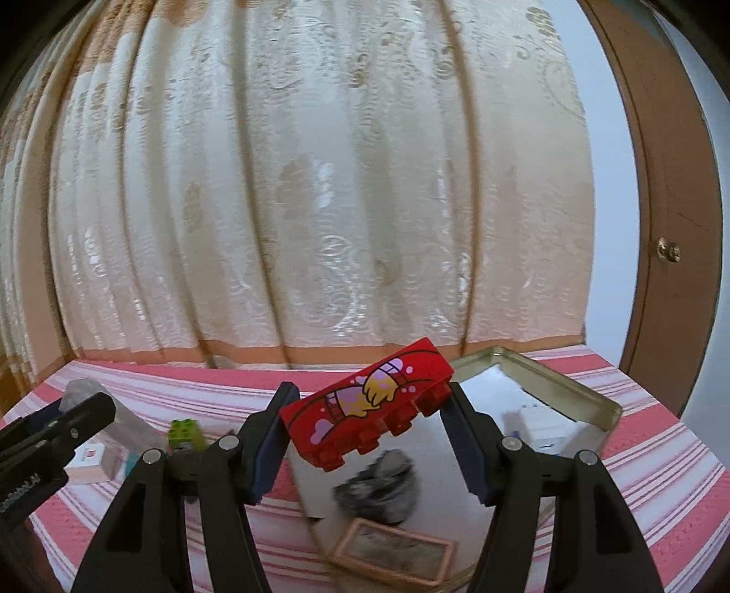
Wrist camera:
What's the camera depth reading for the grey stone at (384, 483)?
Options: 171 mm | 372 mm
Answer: 171 mm
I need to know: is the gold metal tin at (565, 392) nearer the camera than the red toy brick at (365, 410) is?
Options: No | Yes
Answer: No
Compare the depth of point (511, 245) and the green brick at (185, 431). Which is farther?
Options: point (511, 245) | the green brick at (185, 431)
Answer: point (511, 245)
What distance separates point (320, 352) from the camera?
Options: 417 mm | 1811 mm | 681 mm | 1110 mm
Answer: 417 mm
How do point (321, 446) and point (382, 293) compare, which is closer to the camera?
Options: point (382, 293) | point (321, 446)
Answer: point (321, 446)
